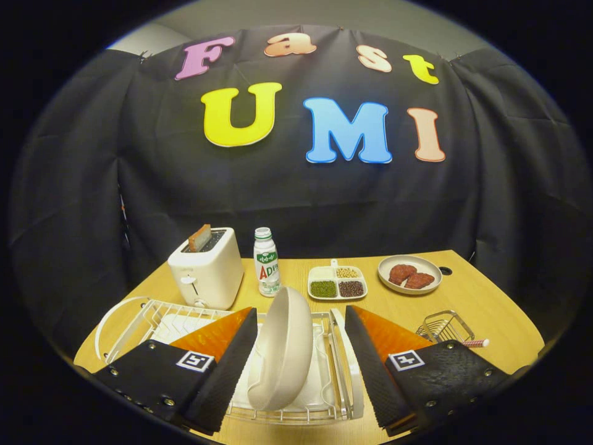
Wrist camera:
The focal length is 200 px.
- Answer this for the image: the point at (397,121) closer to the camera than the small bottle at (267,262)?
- no
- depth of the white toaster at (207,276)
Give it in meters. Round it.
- around 0.36 meters
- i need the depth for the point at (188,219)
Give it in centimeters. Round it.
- around 74 centimeters
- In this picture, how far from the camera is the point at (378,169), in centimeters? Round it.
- around 75 centimeters
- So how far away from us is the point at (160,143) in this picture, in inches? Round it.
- around 25 inches
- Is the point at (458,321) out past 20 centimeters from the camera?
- yes
